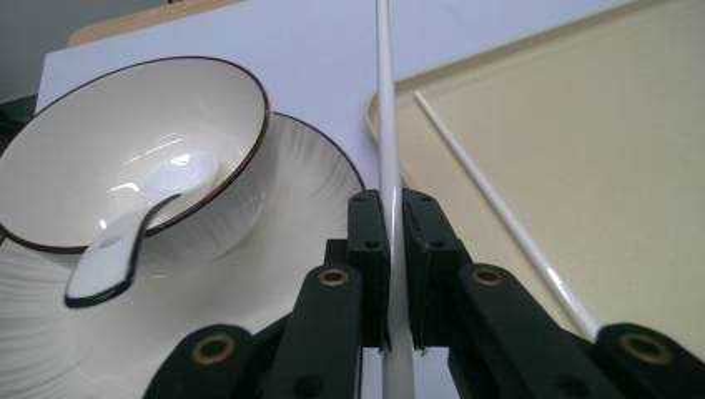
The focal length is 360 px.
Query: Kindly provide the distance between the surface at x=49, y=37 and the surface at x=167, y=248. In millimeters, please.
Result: Looks like 1366 millimeters.
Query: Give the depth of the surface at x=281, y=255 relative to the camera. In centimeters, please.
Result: Its depth is about 18.8 centimeters.
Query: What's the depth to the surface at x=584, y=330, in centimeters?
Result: Roughly 15.8 centimeters.
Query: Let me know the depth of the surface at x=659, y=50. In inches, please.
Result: 10.6 inches, roughly.
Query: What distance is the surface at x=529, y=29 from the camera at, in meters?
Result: Somewhere near 0.303 meters.
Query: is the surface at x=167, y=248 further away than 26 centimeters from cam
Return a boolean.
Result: false
